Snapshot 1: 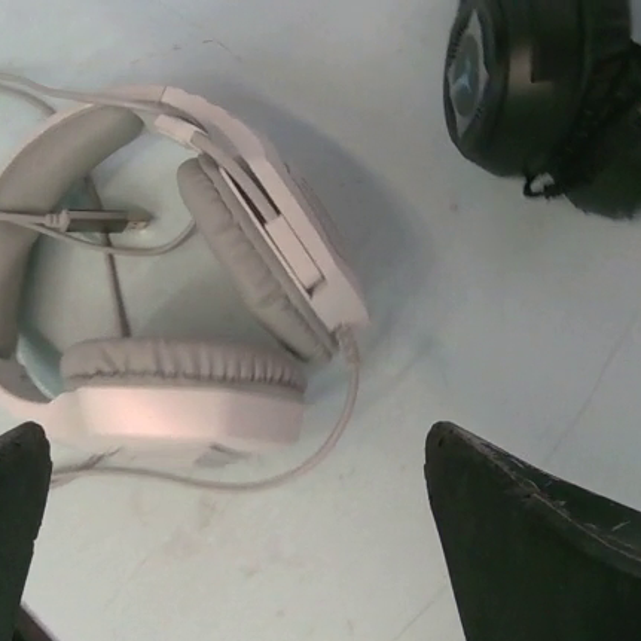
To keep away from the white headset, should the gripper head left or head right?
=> right
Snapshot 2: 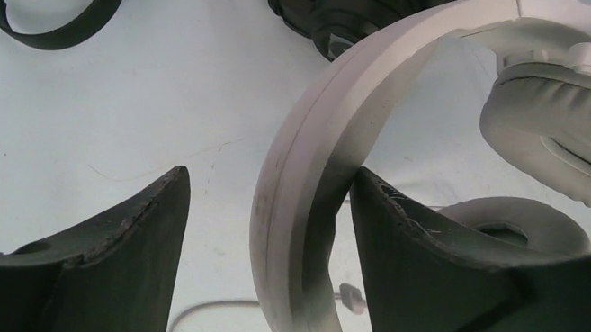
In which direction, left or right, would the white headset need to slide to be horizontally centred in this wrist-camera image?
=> left
